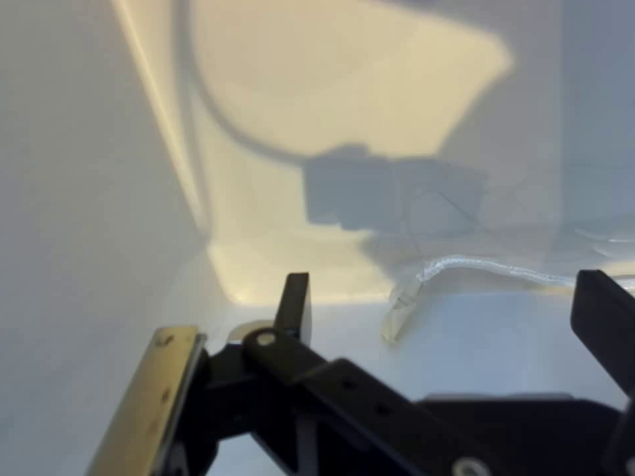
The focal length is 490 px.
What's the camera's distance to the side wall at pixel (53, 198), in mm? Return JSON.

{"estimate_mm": 183}

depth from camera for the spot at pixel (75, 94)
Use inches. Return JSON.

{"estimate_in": 7.6}

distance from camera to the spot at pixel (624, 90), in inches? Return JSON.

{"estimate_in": 7.0}

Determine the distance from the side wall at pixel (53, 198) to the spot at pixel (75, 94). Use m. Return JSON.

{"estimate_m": 0.043}

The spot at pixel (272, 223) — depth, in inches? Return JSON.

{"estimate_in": 9.6}

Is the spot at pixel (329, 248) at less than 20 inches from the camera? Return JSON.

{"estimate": true}

